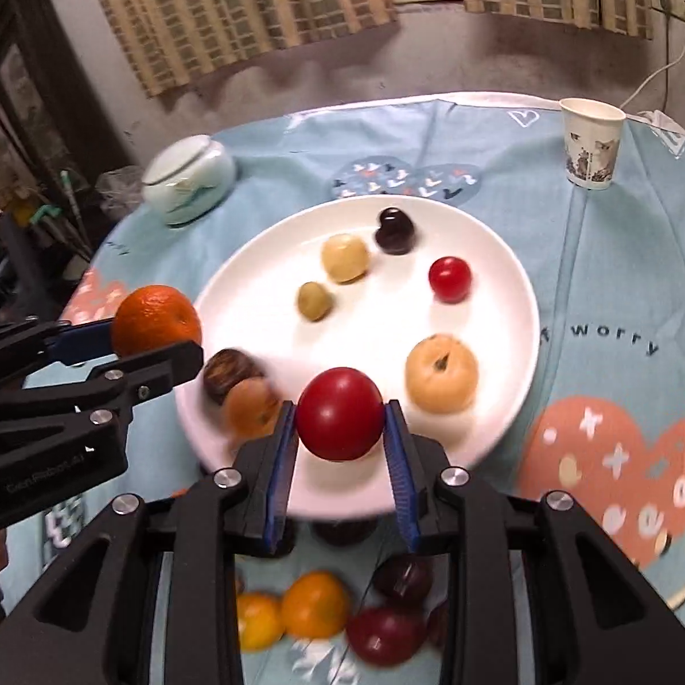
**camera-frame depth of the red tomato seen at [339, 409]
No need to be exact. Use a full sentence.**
The estimated depth of the red tomato seen at [339, 409] from the camera is 11 cm.

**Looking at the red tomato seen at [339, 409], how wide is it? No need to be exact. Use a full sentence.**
From the image, the width of the red tomato seen at [339, 409] is estimated at 3 cm.

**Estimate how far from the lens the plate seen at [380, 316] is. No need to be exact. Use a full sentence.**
The plate seen at [380, 316] has a depth from the camera of 26 cm.

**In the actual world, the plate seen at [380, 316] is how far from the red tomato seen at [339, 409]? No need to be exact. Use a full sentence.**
The segment joining the plate seen at [380, 316] and the red tomato seen at [339, 409] has a length of 15 cm.

